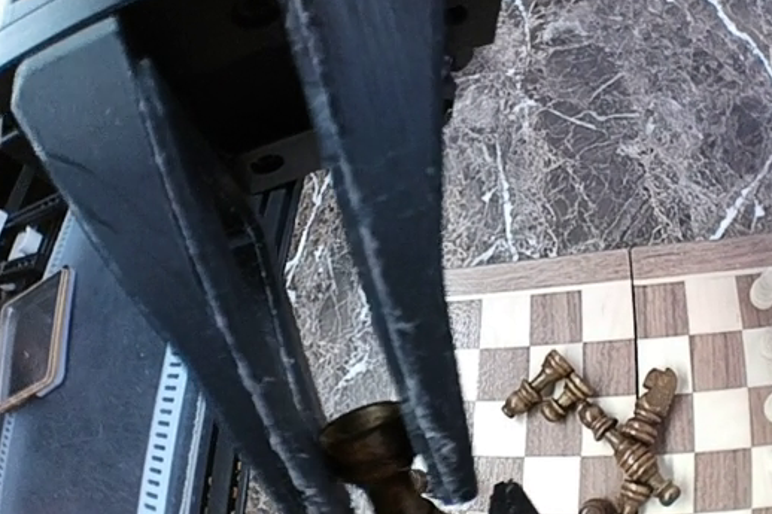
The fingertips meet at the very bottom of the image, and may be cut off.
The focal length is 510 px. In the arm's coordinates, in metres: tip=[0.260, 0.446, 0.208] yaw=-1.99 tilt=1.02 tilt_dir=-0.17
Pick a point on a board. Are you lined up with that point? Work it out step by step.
Board: at (626, 313)
Going straight down, the gripper lands at: (420, 506)
Offset right in the image ≈ 0.051 m
Offset up in the image ≈ 0.097 m
Image right, in the arm's axes = (cos(yaw), sin(yaw)) = (cos(-1.99), sin(-1.99)) = (-0.407, -0.913)
Image up, in the arm's axes = (-sin(yaw), cos(yaw)) = (0.913, -0.407)
Move = offset right × image right + offset up × image up = 0.051 × (-0.407, -0.913) + 0.097 × (0.913, -0.407) = (0.068, -0.086) m
Goal = tip + move = (0.260, 0.446) + (0.068, -0.086) = (0.328, 0.360) m
Length of the move = √(0.068² + (-0.086)²) = 0.110 m
Lined up (within 0.02 m)? 0.110 ≥ 0.02, so no
